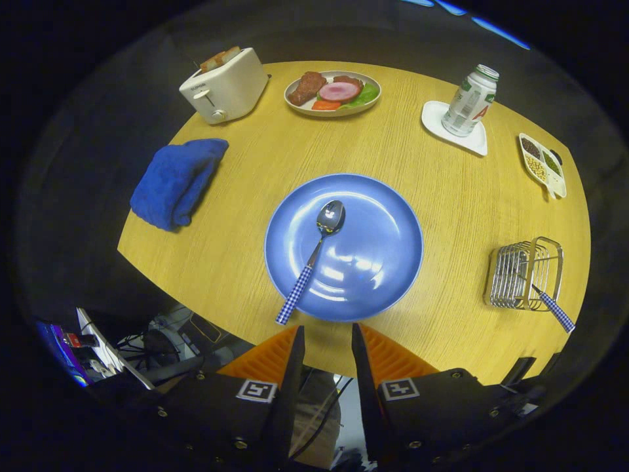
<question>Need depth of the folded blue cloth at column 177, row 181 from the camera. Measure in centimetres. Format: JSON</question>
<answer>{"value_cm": 29.4}</answer>
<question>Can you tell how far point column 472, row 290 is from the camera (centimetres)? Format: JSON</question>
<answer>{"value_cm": 23.8}</answer>
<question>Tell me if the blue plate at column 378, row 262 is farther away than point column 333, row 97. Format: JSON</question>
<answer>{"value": false}</answer>
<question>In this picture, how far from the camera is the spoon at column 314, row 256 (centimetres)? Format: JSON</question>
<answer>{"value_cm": 27.2}</answer>
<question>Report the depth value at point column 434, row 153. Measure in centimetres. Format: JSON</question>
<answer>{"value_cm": 30.1}</answer>
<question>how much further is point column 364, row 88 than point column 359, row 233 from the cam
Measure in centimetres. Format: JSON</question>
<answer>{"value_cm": 5.7}</answer>
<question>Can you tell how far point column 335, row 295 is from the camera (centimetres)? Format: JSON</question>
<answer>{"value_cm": 26.2}</answer>
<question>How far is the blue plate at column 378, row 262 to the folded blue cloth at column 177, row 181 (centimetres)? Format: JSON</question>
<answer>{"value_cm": 34.2}</answer>
